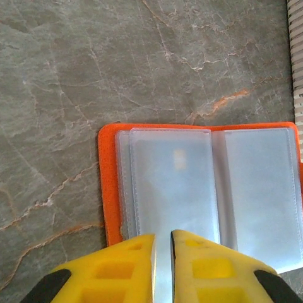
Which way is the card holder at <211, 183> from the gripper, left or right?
right
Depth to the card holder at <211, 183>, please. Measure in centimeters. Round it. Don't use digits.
fifteen centimetres
